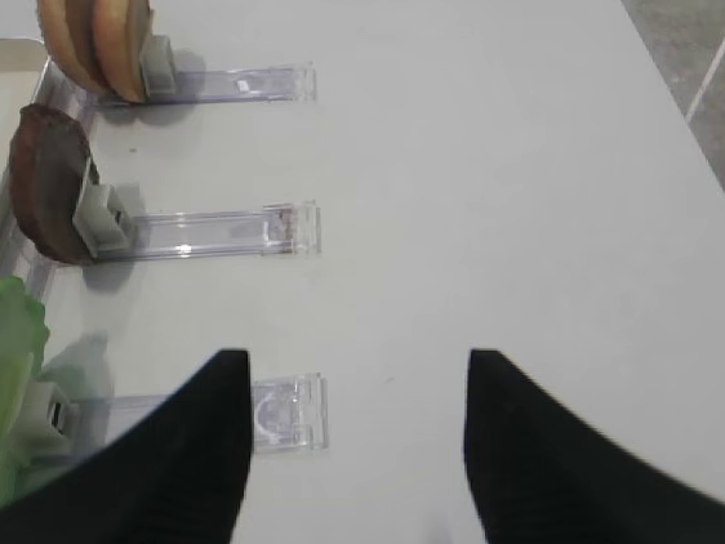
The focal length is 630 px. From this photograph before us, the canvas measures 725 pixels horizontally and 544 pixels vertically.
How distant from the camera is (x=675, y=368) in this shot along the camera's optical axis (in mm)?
336

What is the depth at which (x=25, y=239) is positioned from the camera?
0.36 m

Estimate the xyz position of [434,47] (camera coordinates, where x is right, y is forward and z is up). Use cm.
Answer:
(5.6, 49.0, 17.6)

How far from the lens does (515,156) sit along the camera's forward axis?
42.4cm

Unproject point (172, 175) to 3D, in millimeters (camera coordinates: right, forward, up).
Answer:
(-122, 403, 62)

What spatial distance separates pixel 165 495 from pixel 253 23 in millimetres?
486

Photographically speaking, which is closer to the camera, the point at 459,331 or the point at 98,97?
the point at 459,331

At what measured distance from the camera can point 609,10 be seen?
524mm

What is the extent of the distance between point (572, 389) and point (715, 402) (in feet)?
0.24

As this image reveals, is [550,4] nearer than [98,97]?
No

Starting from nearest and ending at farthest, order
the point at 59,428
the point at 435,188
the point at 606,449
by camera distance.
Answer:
1. the point at 606,449
2. the point at 59,428
3. the point at 435,188

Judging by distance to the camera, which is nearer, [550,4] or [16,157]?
[16,157]

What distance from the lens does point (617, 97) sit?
0.46m

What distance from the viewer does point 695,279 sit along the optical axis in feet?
1.22

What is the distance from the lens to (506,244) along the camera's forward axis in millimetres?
378

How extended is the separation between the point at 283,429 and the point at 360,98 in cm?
25.2

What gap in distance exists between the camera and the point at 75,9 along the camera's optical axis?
1.181 feet

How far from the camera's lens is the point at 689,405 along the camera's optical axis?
1.064 ft

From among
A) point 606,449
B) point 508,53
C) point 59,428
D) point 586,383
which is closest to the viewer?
point 606,449

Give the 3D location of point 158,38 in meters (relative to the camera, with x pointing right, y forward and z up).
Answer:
(-0.138, 0.423, 0.158)

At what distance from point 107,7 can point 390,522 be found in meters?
0.32

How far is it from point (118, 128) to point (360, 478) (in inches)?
11.17

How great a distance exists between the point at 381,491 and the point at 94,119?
0.31 meters
